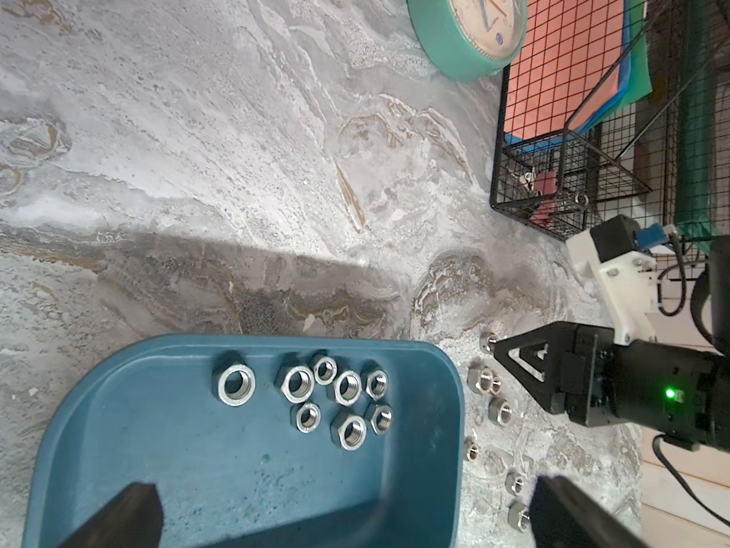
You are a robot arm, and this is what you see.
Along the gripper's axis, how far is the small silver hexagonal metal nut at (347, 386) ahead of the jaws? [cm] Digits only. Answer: 16.5
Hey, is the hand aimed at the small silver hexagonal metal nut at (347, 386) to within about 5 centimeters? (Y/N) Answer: N.
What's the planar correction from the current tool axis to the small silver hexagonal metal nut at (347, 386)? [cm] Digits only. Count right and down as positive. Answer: 0.1, 12.0
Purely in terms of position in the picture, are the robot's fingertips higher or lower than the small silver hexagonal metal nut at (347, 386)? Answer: Lower.
